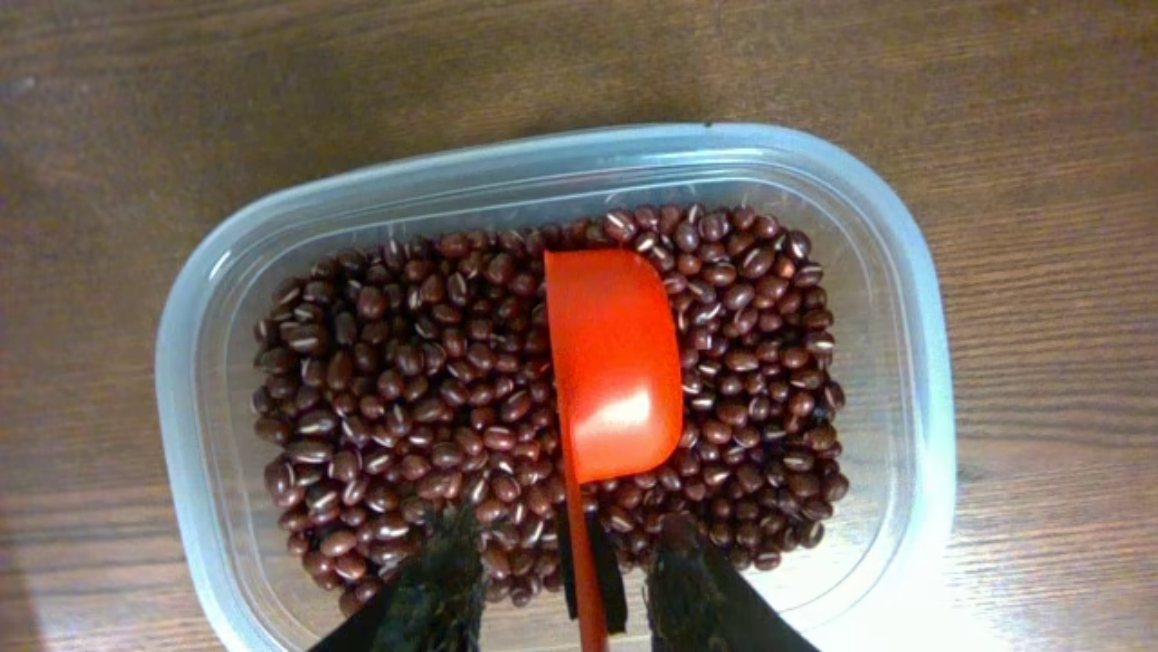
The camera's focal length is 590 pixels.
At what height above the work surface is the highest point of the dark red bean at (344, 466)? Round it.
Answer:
Its top is 6 cm up.
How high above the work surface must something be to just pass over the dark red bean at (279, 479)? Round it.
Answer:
Its top is 6 cm up.
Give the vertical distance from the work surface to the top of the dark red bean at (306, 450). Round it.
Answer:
Its top is 6 cm up.
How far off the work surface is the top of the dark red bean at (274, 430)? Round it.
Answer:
Its top is 6 cm up.
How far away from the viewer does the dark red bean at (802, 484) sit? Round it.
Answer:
I'd say 14 cm.
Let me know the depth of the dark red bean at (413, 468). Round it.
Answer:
14 cm.
